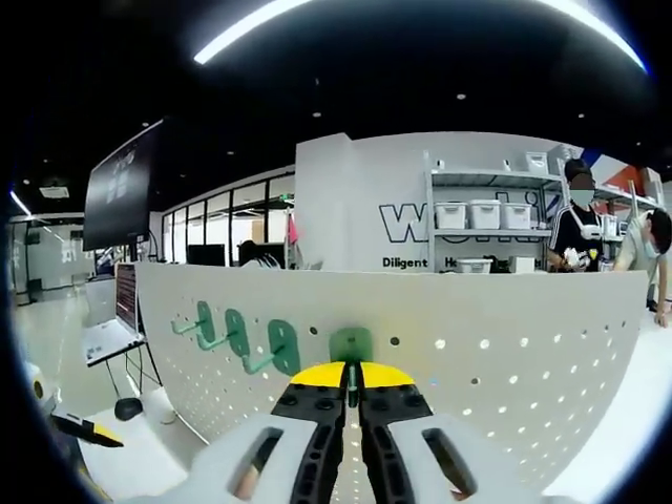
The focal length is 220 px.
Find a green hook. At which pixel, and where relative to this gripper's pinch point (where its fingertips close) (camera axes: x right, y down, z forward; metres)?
[351, 344], offset (-0.010, -0.006, -0.006)

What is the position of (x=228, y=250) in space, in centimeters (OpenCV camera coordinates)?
(-244.4, -16.3, 405.3)

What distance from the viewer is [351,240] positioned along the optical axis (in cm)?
270.8

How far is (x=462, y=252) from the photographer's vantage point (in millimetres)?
2228

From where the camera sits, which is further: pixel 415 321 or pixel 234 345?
pixel 234 345

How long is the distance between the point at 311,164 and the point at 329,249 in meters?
1.15

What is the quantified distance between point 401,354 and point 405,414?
5.8 centimetres

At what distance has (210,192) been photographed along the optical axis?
167.70 inches

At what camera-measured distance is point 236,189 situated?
3.92m

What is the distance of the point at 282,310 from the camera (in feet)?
0.47

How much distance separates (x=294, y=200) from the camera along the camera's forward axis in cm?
277.1

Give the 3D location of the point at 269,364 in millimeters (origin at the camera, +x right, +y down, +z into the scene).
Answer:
(-63, 85, 154)

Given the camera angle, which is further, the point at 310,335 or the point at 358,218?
the point at 358,218

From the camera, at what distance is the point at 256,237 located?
150.98 inches

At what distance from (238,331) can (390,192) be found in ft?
8.48

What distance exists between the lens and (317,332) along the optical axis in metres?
0.14

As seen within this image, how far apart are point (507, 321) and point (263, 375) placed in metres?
0.18

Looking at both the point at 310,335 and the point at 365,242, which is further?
the point at 365,242
